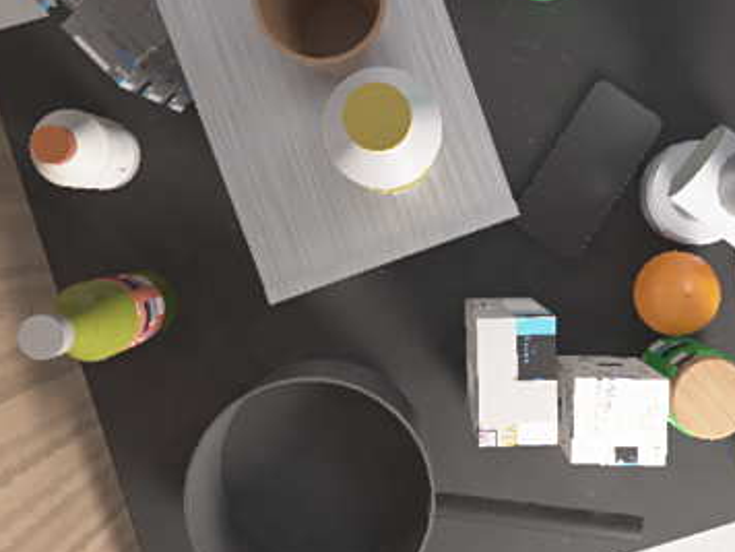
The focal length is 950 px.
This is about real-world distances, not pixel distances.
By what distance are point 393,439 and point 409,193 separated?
13.90 inches

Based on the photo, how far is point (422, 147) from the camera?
1.486ft

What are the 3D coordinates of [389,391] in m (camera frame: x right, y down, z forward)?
(0.021, 0.100, 0.823)

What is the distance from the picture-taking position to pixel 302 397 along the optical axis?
34.70 inches

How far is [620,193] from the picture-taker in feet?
2.79

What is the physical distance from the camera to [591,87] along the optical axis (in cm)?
84.6

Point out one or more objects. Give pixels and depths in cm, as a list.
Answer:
- pot [335, 495]: 88.5 cm

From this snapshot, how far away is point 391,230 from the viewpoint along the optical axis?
0.59 metres

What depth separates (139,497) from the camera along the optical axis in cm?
89.9

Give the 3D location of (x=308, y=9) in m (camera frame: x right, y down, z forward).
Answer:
(-0.033, -0.158, 0.573)

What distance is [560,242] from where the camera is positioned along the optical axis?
85.5 centimetres

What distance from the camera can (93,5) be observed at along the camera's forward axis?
2.298ft
